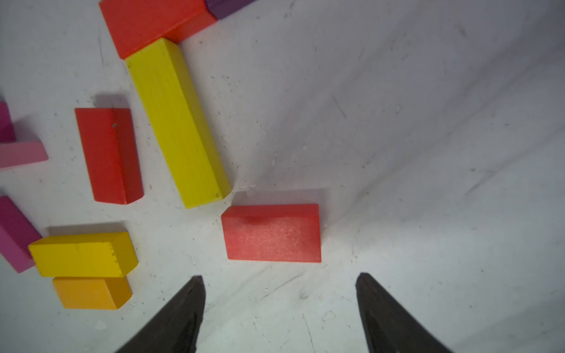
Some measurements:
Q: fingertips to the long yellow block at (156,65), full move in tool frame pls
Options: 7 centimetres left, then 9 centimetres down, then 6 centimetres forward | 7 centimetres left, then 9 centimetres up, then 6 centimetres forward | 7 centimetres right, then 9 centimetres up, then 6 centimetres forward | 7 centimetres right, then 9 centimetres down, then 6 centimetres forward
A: 7 centimetres left, then 9 centimetres up, then 6 centimetres forward
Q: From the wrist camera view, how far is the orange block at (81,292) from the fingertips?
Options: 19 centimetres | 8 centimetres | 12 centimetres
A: 19 centimetres
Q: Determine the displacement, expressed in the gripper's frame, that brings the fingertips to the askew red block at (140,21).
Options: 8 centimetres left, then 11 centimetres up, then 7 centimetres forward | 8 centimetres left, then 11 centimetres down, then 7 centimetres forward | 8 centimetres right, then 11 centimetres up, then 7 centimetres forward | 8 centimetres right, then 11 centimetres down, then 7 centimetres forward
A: 8 centimetres left, then 11 centimetres up, then 7 centimetres forward
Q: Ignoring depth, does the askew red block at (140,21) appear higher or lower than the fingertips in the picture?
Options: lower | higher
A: higher
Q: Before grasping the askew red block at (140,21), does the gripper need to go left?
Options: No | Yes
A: Yes
